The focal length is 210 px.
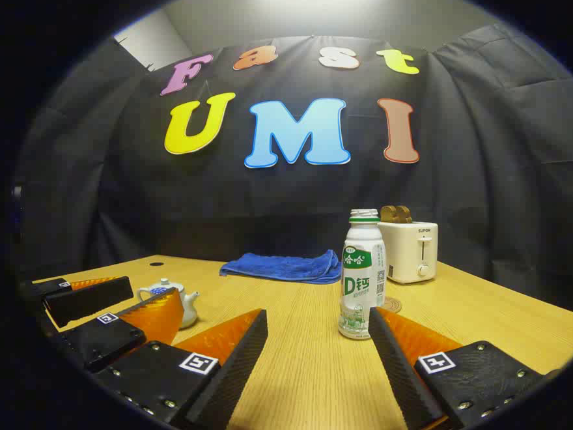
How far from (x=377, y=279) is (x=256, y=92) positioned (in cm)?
86.1

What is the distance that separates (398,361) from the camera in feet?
0.214

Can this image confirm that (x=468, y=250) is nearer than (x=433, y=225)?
No

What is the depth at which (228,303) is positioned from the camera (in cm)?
35.3

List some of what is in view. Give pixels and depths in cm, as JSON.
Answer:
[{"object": "white toaster", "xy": [411, 250], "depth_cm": 40.0}, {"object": "folded blue towel", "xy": [285, 267], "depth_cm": 53.5}, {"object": "light wooden table", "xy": [304, 374], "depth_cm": 15.7}]

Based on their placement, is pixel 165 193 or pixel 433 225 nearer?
pixel 433 225

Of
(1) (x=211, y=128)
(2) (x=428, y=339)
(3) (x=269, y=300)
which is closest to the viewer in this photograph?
(2) (x=428, y=339)

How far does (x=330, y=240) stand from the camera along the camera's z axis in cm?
65.9

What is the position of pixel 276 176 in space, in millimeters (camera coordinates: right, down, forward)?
(-36, -146, 681)

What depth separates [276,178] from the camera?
2.234 ft

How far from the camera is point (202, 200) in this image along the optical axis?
73.2cm

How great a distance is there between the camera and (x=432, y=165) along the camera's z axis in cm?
60.6

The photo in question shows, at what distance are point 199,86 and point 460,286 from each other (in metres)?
1.333

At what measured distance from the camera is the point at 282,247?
27.14 inches

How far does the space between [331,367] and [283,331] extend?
10.5 cm

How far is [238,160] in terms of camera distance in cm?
70.7

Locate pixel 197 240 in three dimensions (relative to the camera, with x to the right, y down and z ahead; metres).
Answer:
(-0.349, 0.109, 0.750)

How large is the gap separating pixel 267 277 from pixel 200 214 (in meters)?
0.398
